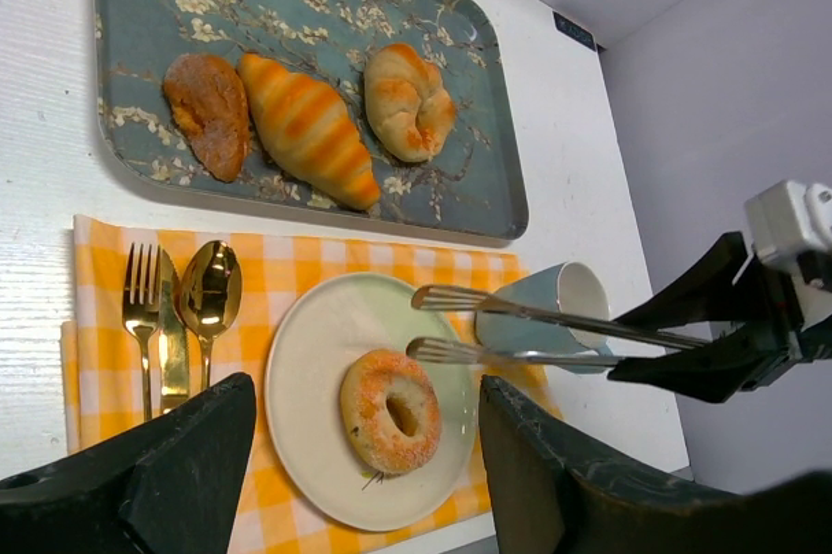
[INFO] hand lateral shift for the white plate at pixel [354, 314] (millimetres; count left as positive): +21
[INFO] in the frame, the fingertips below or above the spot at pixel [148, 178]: below
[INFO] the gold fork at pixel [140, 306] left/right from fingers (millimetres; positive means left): +155
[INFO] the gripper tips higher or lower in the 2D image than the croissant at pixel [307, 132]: lower
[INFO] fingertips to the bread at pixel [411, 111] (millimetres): 417
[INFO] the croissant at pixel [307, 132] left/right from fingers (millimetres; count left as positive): +56
